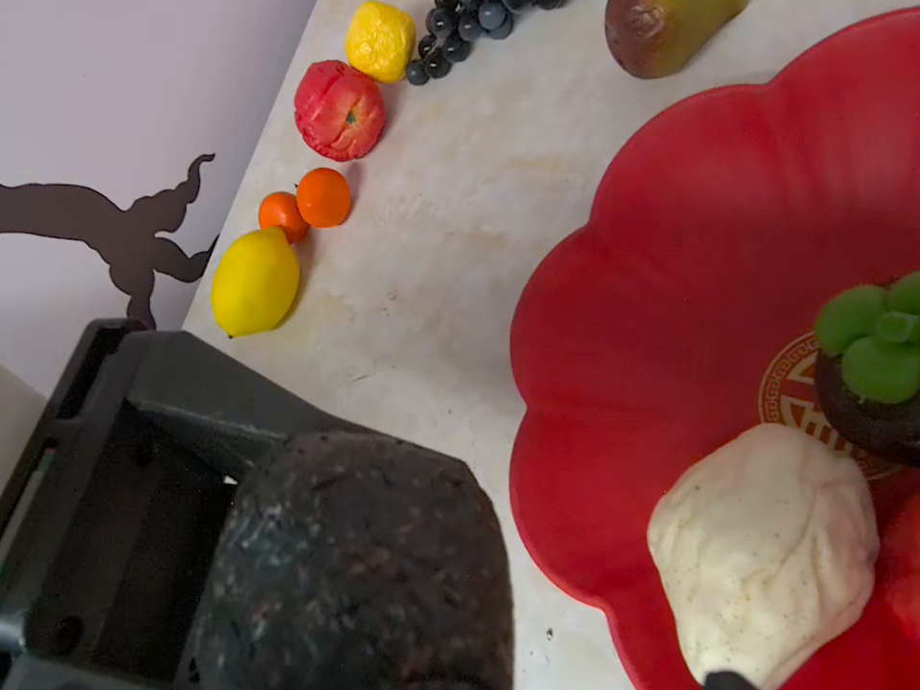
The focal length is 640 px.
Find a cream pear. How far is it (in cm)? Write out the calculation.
Position in the image: (762, 556)
Opposite edges: (676, 628), (859, 470)
Size in the image = √((859 − 676)² + (628 − 470)²) = 242 px
Real size ≈ 7.9 cm
Depth = focal length × real size ÷ size in the image = 640 × 7.9 ÷ 242 = 20.9 cm
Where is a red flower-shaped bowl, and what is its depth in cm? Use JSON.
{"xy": [747, 217], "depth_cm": 29.2}
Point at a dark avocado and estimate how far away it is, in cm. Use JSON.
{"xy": [360, 595], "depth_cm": 9.0}
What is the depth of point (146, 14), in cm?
64.0
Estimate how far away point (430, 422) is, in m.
0.405
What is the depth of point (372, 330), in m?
0.467
